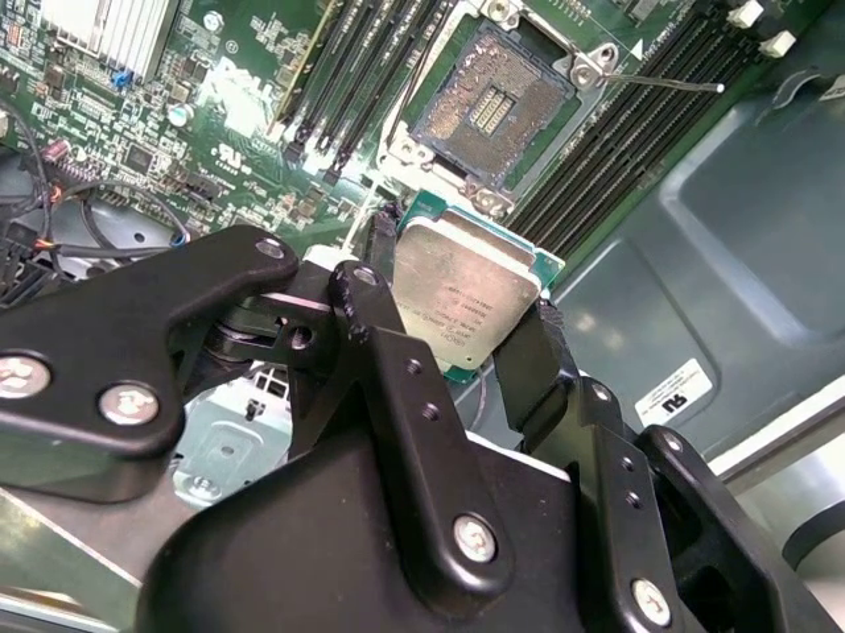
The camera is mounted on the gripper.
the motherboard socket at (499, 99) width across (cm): 5.7
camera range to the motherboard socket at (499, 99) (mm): 235
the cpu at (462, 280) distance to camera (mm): 152
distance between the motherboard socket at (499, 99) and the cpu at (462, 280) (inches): 4.8
